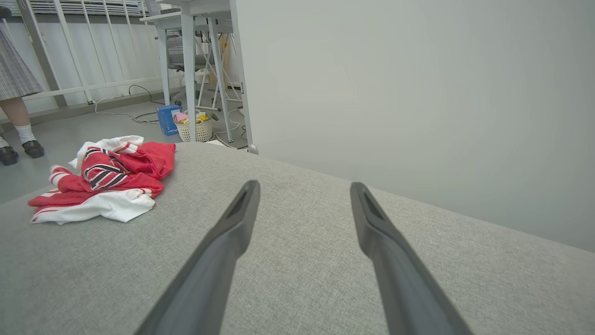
Operator: Measure the spot at pixel (269, 56) to the spot at pixel (355, 136), straight line. In centimetres, please.
Robot: 32.4cm
Operator: I want to know how far the spot at pixel (535, 70) is from the camera. In centimetres, please.
Robot: 32.7cm
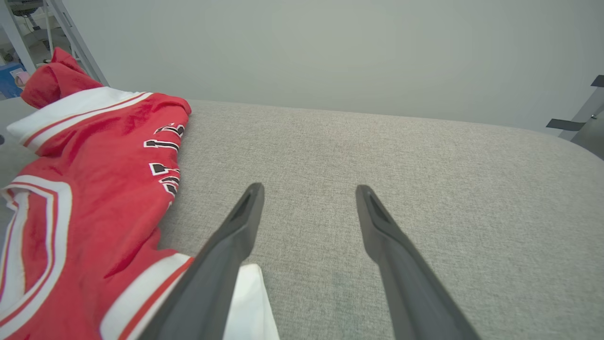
Operator: Measure the spot at pixel (448, 53) to the spot at pixel (542, 284), straight line. In centimetres, please.
Robot: 39.5cm
Operator: I want to know how far the spot at pixel (448, 53) is from the camera. In centimetres, please.
Robot: 40.4cm
